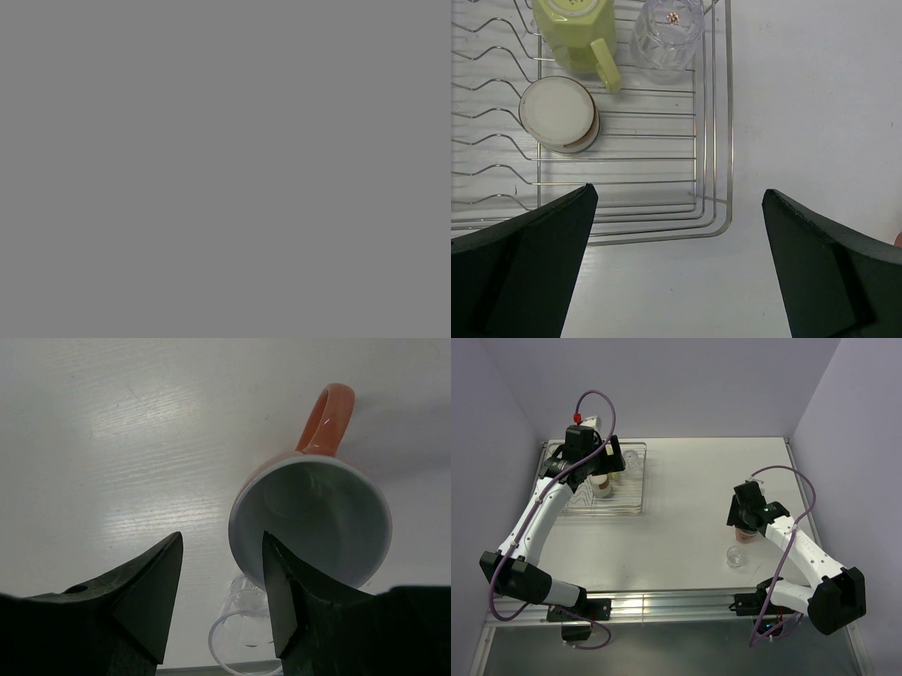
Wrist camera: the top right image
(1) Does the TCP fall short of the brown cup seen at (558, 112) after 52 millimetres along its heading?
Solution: yes
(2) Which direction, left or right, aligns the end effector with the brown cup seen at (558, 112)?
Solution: Left, no doubt.
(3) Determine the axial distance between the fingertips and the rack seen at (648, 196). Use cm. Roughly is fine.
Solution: About 14 centimetres, forward only.
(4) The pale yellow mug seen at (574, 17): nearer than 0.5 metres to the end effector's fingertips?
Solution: yes
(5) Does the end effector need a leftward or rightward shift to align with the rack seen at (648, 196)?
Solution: That's left.
